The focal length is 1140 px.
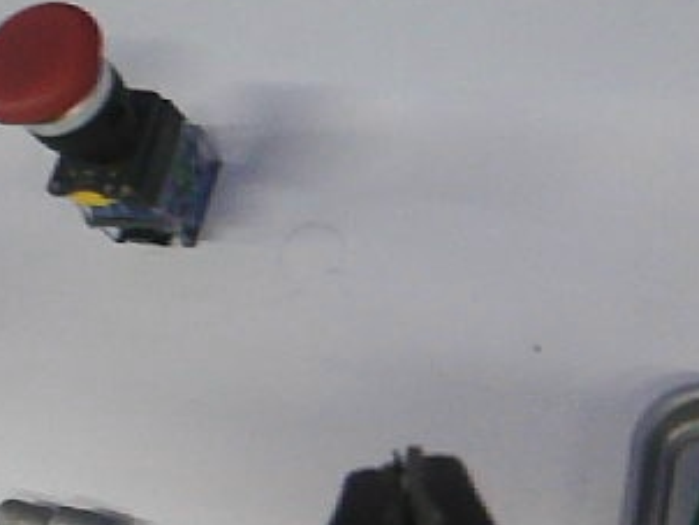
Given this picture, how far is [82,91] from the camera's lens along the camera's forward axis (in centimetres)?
29.8

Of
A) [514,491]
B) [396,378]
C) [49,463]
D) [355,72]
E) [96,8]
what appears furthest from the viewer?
[96,8]

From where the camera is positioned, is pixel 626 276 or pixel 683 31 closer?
pixel 626 276

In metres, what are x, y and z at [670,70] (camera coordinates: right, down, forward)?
(0.092, -0.055, 0.323)

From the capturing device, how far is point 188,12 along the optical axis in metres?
0.402

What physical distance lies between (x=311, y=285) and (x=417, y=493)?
228 millimetres

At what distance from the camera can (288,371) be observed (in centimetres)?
32.0

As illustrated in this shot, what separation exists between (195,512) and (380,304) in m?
0.075

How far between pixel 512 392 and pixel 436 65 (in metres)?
0.113

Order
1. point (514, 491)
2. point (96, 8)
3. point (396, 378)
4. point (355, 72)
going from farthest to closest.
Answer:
point (96, 8)
point (355, 72)
point (396, 378)
point (514, 491)

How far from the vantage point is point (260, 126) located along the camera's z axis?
36.6 cm

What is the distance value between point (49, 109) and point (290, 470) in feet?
0.372

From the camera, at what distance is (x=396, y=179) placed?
0.338 meters

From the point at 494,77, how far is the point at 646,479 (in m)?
0.134

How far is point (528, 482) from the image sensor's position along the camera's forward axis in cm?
28.2

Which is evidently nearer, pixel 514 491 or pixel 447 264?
pixel 514 491

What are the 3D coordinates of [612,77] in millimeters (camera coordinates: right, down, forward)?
(76, -54, 329)

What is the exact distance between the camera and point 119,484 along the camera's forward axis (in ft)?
1.055

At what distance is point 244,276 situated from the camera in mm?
341

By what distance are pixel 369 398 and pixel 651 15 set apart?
14.1cm

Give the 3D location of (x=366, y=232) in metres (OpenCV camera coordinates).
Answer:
(0.005, -0.009, 0.333)

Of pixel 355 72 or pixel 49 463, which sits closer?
pixel 49 463

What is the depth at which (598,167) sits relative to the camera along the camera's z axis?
31.6 centimetres
